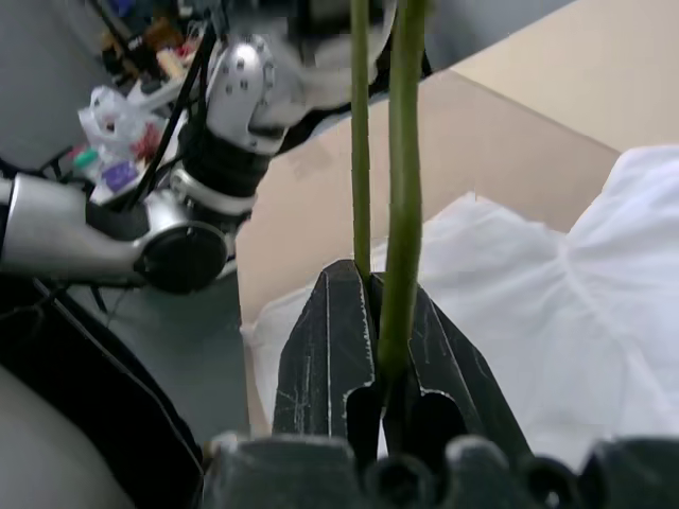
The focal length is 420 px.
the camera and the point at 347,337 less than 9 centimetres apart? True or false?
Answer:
True.
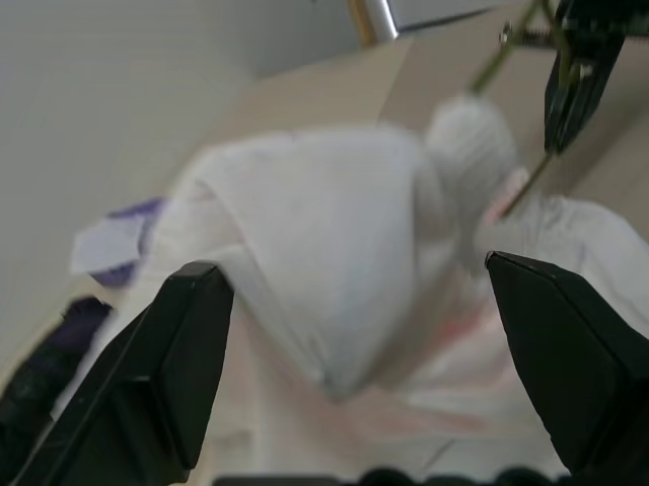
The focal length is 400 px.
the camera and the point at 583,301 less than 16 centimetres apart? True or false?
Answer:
True.
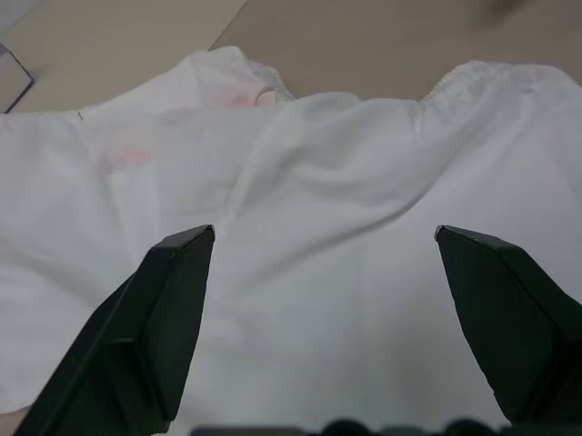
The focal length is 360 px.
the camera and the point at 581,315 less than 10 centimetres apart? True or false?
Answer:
True.
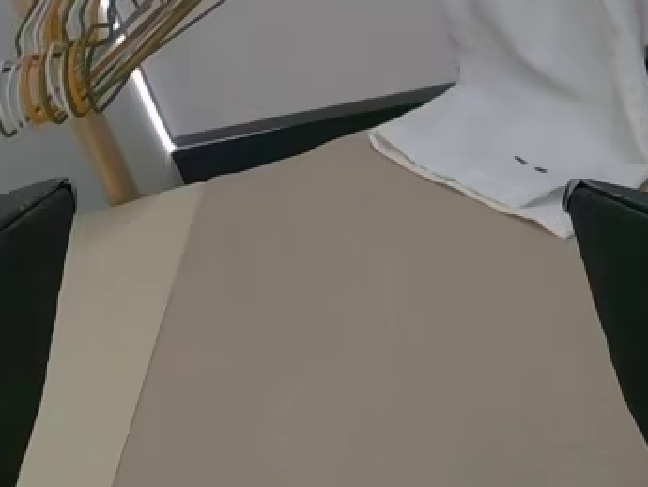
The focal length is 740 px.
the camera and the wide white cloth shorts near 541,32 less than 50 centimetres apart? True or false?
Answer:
False.
